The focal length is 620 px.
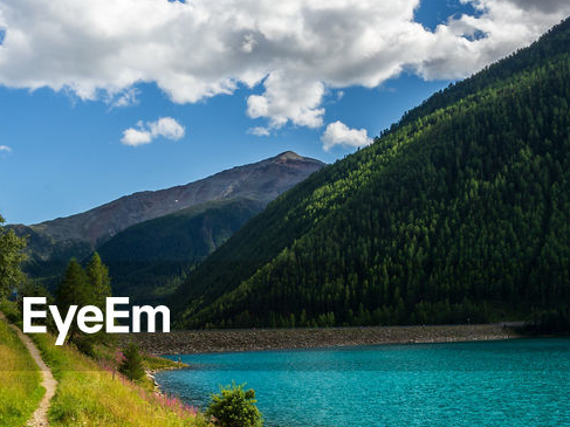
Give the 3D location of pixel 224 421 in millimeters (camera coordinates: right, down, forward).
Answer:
(-2380, 8127, 22621)

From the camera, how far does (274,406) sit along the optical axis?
42992 mm

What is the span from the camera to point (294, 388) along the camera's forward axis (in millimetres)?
54398

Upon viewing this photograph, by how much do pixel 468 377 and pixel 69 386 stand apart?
143ft

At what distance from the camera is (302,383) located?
5949cm

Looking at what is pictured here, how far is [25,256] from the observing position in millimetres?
53001

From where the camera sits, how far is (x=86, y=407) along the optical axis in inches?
786

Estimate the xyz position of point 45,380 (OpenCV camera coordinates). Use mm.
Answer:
(-13184, 9246, 31389)

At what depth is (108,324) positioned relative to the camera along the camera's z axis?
182ft

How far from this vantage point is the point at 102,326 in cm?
5673

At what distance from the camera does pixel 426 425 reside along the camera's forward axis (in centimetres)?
3260

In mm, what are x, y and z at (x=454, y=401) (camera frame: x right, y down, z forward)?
(11233, 12996, 41506)

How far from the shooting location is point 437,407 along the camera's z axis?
39021mm
